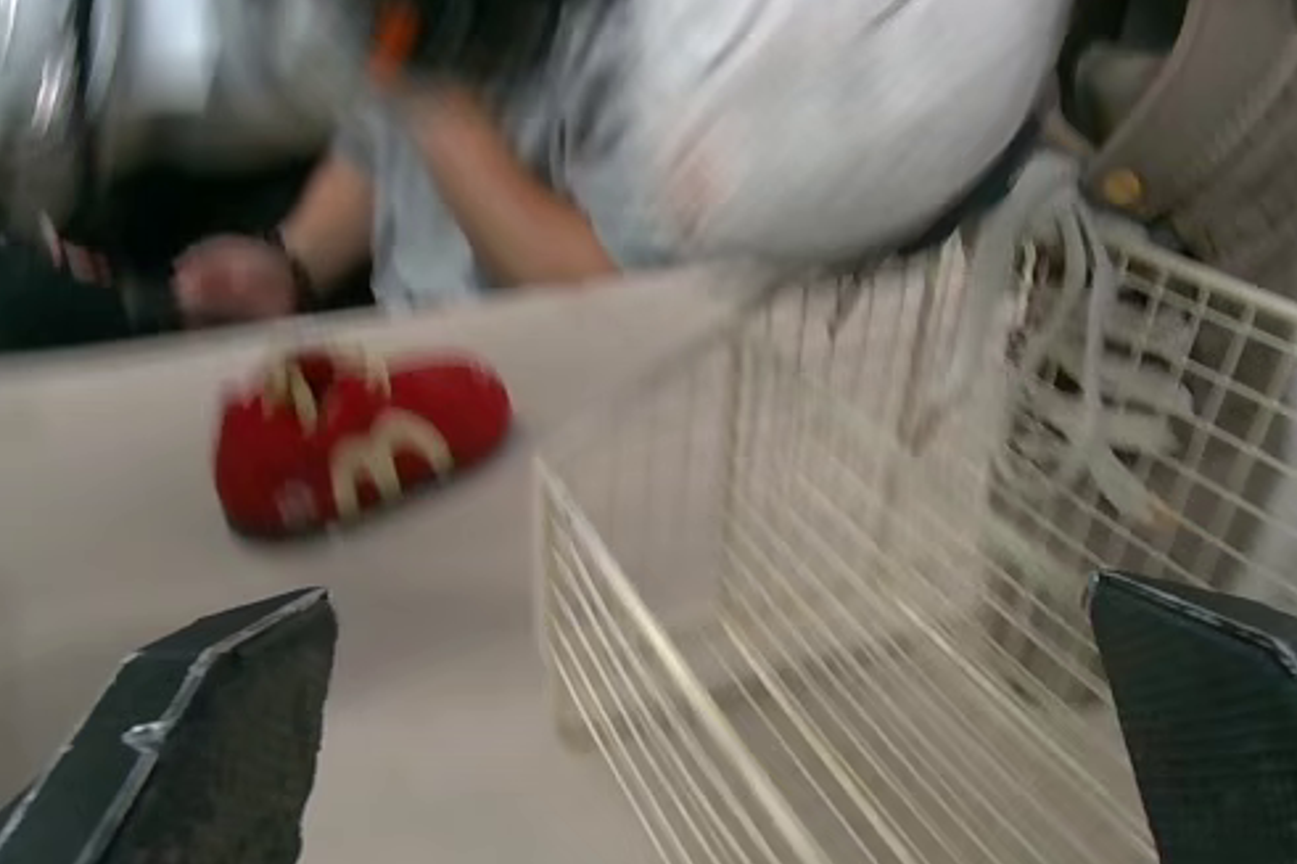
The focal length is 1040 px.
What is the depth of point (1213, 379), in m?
0.250
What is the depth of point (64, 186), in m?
0.281
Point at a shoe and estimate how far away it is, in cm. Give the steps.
Location: (334, 434)
Opposite edges: (218, 484), (483, 366)
Apparent size = √((483 - 218)² + (484 - 366)²) = 290 px
Physical size ≈ 13.4 cm
Depth = focal length × physical size / apparent size = 1040 × 13.4 / 290 = 48.1 cm
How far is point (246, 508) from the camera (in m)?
0.437
